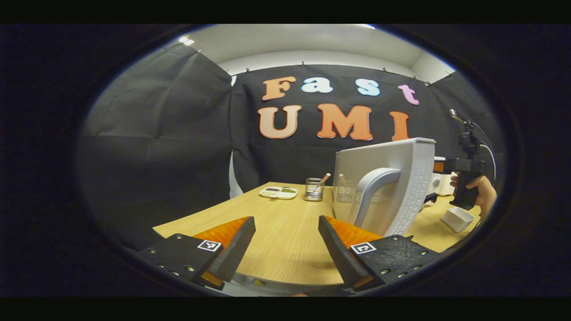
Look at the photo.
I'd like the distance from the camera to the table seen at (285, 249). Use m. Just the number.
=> 0.238
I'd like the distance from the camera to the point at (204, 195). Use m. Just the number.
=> 0.845
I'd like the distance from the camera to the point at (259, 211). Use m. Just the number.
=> 0.437
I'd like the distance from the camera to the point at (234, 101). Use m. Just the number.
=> 1.065
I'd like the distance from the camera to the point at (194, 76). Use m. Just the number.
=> 0.661
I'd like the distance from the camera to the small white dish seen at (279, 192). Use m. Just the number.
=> 0.629
